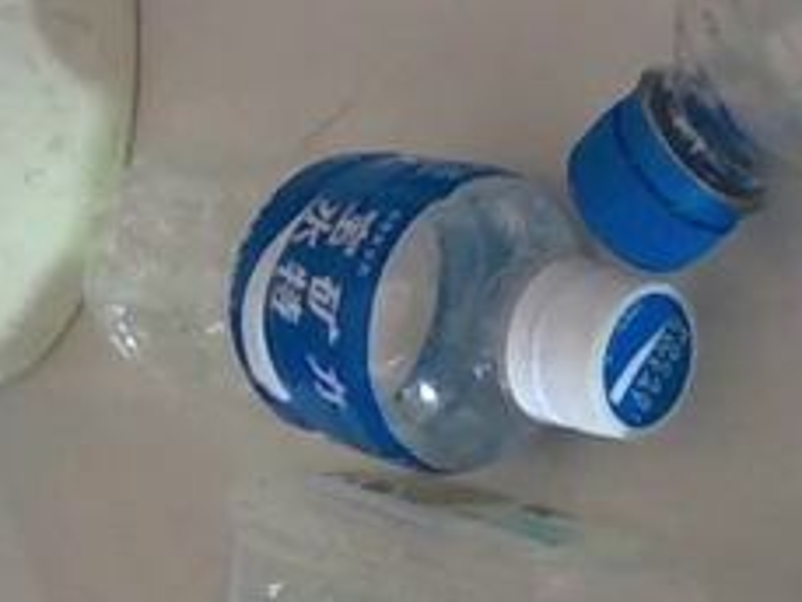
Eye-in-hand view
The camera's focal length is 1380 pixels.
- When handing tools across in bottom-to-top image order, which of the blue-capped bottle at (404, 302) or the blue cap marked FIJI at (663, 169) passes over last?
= the blue cap marked FIJI
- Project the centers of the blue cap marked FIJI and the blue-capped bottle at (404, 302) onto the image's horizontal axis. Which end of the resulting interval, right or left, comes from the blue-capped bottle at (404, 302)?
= left
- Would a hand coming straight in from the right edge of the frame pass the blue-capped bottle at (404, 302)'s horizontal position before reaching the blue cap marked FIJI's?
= no
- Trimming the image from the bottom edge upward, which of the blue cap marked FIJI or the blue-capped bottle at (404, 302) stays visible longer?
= the blue cap marked FIJI
